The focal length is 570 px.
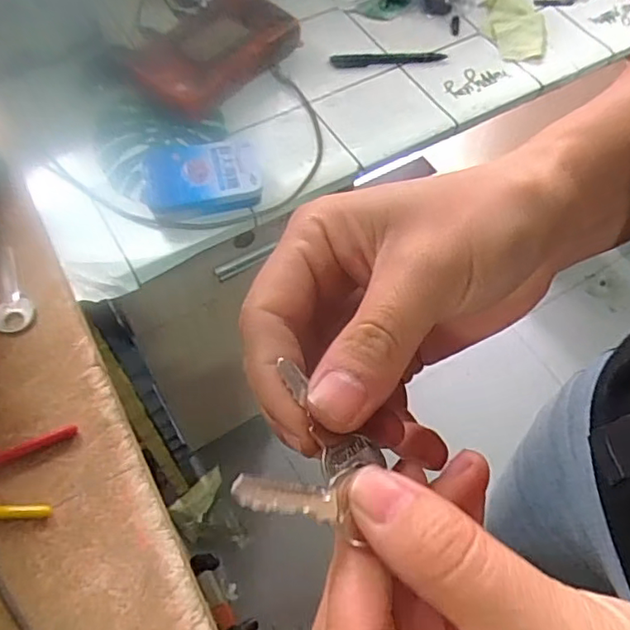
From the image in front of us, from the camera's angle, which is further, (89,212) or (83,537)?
(89,212)

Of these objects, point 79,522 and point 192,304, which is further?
point 192,304

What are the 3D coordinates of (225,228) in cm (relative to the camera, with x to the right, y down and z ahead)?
(-8.0, -7.7, 51.2)

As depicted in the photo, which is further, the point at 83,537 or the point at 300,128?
the point at 300,128

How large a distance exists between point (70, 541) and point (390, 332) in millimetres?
177

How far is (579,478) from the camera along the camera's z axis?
401mm

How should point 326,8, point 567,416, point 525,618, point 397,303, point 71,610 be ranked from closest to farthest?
point 525,618
point 397,303
point 71,610
point 567,416
point 326,8

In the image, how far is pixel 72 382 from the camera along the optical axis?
27.0 cm

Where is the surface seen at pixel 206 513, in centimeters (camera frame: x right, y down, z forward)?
(-19.6, 35.8, 103.5)

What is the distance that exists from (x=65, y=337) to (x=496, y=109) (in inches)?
20.02

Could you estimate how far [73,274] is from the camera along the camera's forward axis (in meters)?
0.48

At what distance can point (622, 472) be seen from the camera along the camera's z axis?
0.927ft

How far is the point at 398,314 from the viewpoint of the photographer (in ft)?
0.48

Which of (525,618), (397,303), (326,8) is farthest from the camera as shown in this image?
(326,8)

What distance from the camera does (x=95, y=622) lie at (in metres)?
0.23

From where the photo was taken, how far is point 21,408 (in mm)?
263

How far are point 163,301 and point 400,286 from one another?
1.499ft

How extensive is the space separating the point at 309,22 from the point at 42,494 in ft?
1.86

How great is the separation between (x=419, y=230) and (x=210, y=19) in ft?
1.84

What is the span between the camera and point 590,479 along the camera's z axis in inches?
15.29

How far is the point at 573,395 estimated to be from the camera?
1.387 feet

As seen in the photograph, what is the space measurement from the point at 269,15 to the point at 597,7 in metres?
0.41

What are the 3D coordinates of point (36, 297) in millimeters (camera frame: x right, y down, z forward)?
(-140, -9, 288)
